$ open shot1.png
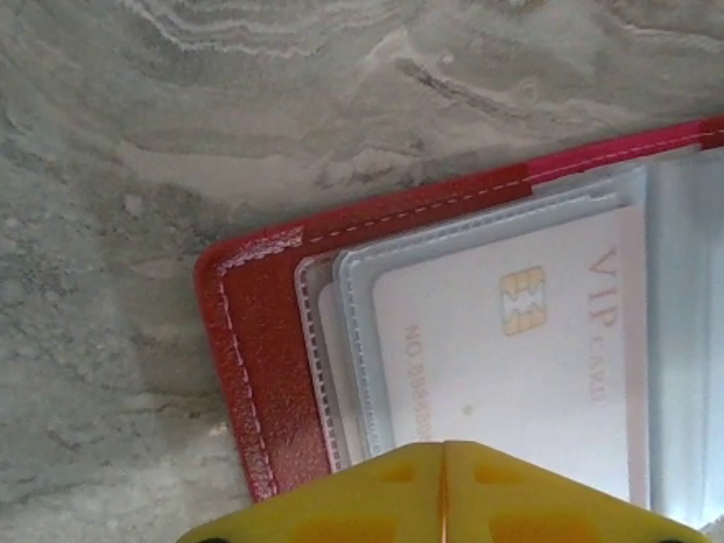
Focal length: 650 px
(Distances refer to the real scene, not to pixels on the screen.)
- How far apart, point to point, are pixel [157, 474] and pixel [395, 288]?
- 48 millimetres
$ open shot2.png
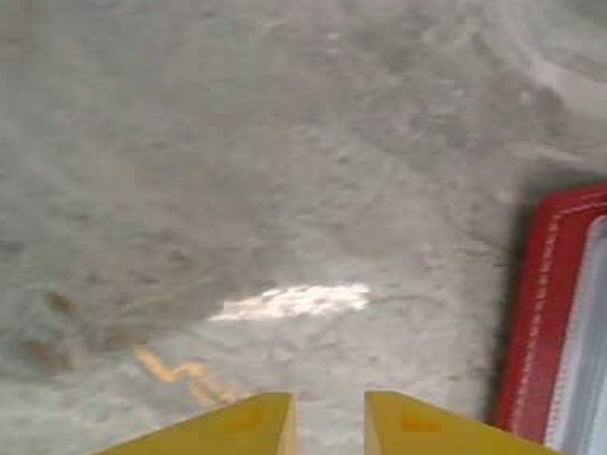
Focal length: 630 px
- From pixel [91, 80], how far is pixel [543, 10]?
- 79 millimetres
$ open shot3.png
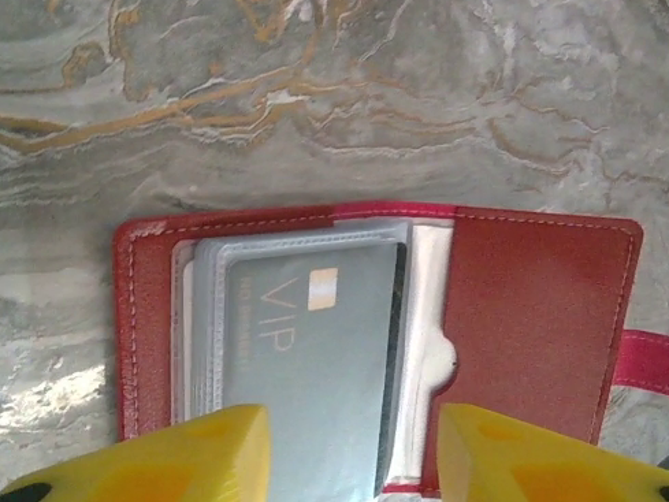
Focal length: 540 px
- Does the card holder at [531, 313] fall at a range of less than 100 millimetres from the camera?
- no
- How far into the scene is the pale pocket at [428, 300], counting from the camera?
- 166 millimetres
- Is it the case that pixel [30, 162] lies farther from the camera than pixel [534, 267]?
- no
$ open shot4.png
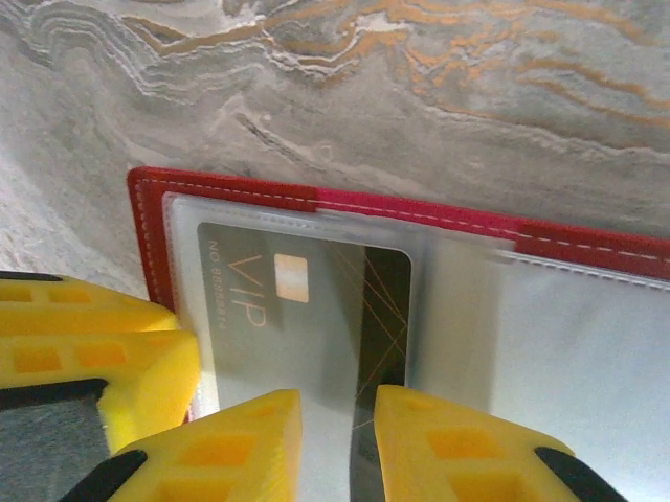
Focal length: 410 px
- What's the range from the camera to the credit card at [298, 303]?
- 98 millimetres
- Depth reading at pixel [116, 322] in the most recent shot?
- 111 millimetres
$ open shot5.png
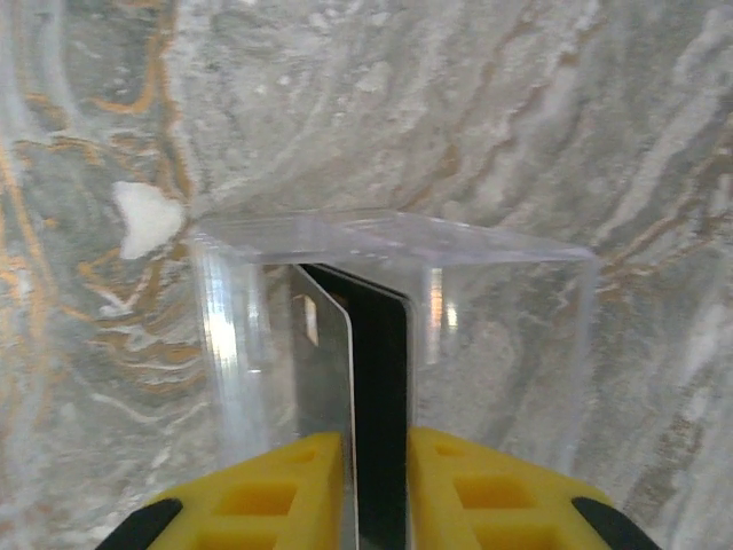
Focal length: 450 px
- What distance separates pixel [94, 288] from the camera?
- 125 millimetres
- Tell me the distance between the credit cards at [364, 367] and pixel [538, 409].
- 110 millimetres
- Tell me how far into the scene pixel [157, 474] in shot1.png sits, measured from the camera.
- 107 millimetres
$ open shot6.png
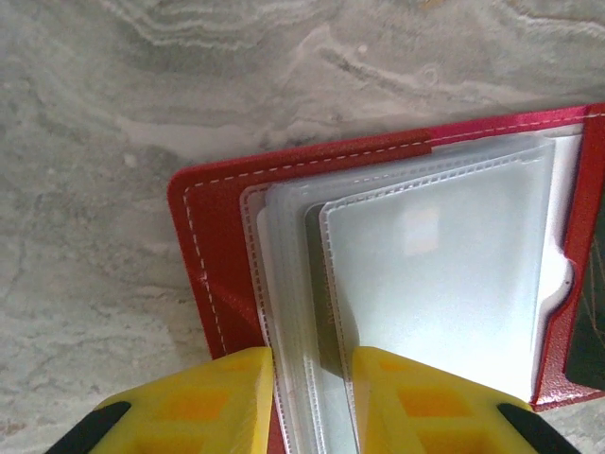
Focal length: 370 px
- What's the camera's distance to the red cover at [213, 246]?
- 81 millimetres
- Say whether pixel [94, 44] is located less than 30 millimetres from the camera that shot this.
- no
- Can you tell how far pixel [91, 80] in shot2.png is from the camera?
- 89 millimetres
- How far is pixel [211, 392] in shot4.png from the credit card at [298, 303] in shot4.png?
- 48 millimetres
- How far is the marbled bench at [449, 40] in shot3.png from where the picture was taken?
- 159 millimetres
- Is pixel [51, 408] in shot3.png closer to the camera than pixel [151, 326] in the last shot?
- no
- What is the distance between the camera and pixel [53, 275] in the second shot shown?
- 97 millimetres
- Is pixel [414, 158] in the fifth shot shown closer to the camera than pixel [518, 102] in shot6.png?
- no
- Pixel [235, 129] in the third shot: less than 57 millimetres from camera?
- no
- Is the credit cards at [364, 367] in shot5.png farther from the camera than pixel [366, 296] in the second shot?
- no
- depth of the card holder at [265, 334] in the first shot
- 100 millimetres
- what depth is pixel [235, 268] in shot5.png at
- 133 millimetres
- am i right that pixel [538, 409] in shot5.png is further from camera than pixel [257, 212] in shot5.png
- yes
